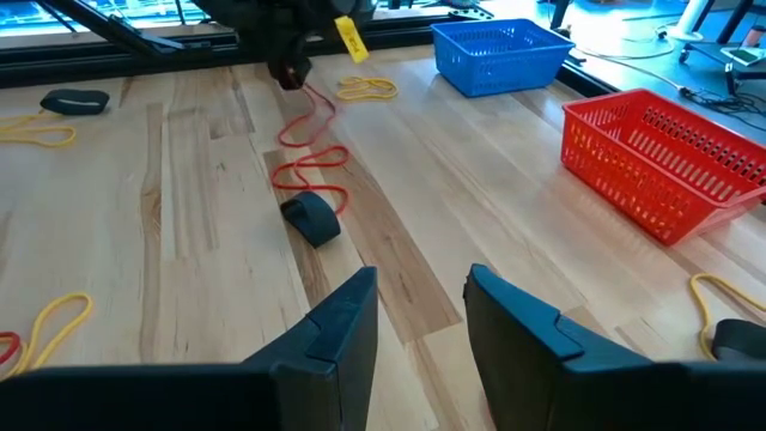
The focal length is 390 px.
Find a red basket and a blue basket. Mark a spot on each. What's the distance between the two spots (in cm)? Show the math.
Red basket: pixel (706, 159), depth ~ 34.5 cm
Blue basket: pixel (500, 55), depth ~ 44.2 cm
Gap in the image plane ~ 20.6 cm
Depth gap = 44.2 - 34.5 = 9.7 cm
Total distance = sqrt(gap in the image plane**2 + depth gap**2) = sqrt(20.6**2 + 9.7**2) = 22.8 cm
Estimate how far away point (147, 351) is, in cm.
22.1
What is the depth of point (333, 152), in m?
0.377
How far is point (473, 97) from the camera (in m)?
0.479
